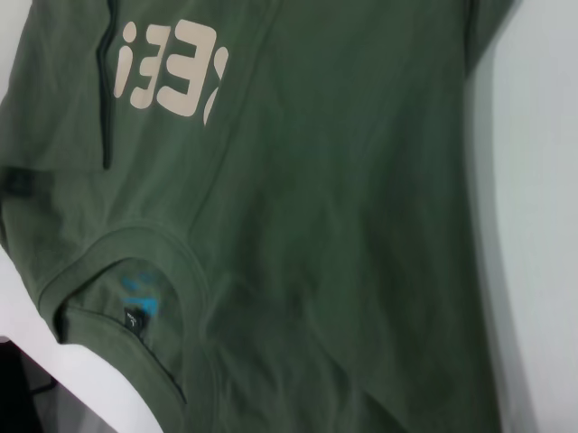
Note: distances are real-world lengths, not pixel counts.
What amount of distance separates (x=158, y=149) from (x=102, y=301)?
11.3 centimetres

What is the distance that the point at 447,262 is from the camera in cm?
21.8

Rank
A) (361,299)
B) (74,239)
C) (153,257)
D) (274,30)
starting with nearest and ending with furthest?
(361,299), (274,30), (153,257), (74,239)

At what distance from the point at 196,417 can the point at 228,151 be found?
14.7 cm

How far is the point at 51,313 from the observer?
15.97 inches

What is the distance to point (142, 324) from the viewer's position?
1.120 ft

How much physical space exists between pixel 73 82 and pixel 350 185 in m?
0.263

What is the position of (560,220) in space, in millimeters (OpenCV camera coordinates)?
(96, 1, 198)

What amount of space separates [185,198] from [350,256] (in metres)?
0.123

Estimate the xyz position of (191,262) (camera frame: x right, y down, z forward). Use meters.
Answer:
(-0.058, 0.025, 0.312)

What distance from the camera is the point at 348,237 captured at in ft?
0.801

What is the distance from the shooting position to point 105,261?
372 millimetres

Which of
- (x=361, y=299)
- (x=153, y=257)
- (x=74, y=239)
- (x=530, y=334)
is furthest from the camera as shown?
(x=74, y=239)

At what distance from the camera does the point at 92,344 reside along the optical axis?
376mm

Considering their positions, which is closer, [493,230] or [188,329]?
[493,230]

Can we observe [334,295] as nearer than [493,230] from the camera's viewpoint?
No

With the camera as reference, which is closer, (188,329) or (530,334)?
(530,334)

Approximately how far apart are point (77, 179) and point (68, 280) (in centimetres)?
7.3

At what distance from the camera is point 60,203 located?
0.416 metres

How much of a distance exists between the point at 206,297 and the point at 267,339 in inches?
1.94

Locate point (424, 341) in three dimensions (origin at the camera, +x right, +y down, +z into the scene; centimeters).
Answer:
(5.2, 4.9, 22.0)

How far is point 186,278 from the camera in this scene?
314 millimetres

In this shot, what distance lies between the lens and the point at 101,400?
36.5cm
